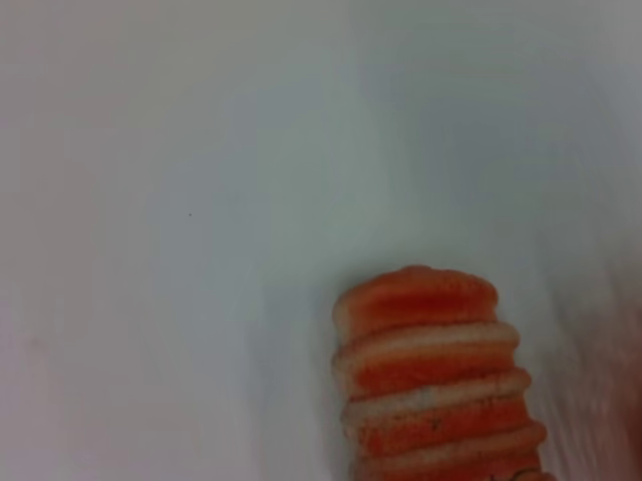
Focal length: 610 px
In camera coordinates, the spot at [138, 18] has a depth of 22.3 centimeters.
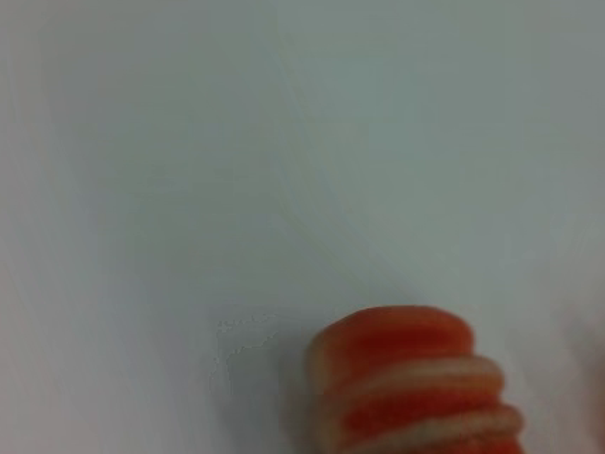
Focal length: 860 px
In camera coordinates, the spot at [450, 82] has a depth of 40.0 centimeters.
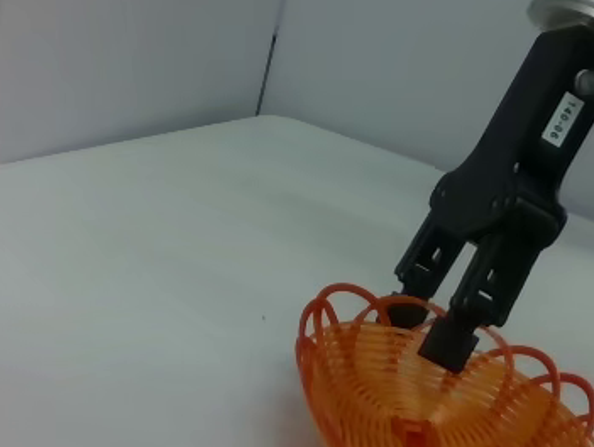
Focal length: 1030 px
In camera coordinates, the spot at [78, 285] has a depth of 49.7 centimeters.
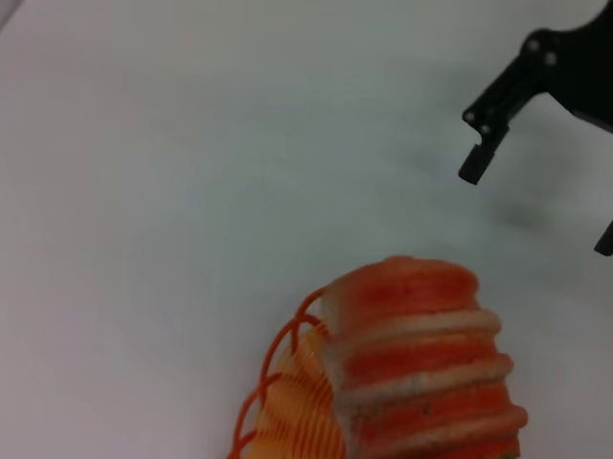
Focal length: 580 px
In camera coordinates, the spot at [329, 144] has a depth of 39.5 centimeters.
